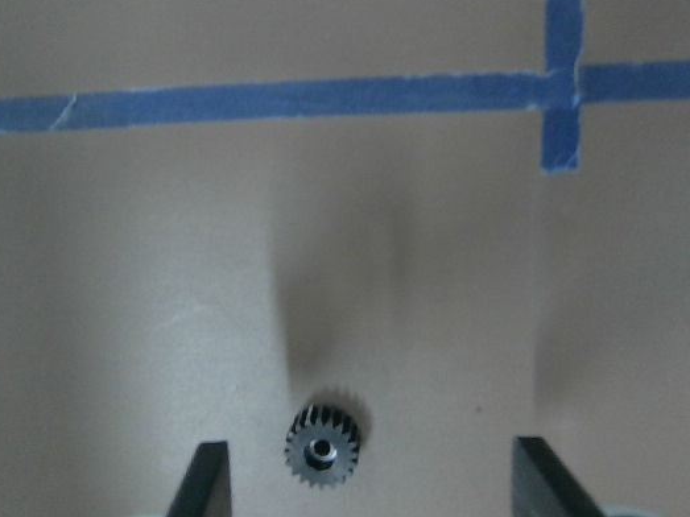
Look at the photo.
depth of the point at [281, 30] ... 0.166 m
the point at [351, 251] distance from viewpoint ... 0.175 m
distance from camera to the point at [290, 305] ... 0.179 m
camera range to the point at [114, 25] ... 0.168 m
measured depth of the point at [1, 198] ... 0.179 m
